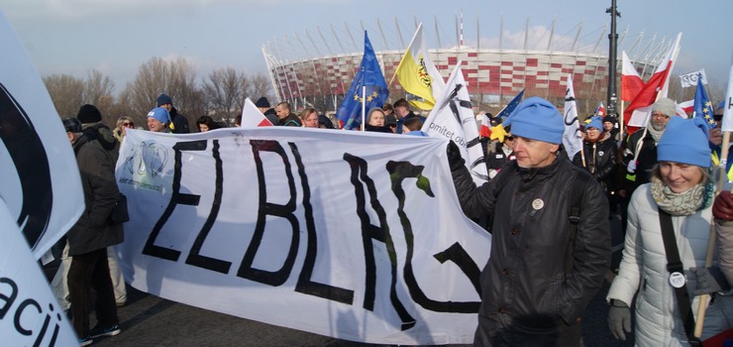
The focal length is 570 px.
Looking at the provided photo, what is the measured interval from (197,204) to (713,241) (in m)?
4.07

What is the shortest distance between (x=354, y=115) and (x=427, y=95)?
141cm

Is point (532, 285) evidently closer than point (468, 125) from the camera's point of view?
Yes

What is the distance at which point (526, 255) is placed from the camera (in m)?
2.63

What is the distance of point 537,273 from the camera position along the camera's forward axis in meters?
2.62

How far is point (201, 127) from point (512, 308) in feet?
24.4

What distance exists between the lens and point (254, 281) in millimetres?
4758

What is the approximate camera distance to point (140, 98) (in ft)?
168

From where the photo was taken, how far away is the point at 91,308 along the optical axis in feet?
18.8

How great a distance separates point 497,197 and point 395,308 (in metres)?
1.53

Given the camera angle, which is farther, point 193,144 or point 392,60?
point 392,60

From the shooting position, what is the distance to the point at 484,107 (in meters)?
50.2

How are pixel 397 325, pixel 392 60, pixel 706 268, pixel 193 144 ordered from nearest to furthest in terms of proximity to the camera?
pixel 706 268 → pixel 397 325 → pixel 193 144 → pixel 392 60

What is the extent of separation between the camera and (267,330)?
495 centimetres

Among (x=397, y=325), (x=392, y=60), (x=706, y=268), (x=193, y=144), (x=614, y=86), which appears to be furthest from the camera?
(x=392, y=60)

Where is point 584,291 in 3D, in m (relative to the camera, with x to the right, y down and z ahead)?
(0.99, 0.54, 2.59)

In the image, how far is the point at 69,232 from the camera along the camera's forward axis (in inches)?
176

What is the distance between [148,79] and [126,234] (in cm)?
5041

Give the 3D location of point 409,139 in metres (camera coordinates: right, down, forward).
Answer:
(0.32, -0.25, 4.24)

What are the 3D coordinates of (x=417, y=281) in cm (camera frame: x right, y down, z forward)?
(37, 78, 412)

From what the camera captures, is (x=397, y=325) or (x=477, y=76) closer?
(x=397, y=325)

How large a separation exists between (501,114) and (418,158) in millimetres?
7979

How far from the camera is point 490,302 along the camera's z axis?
2.79 metres
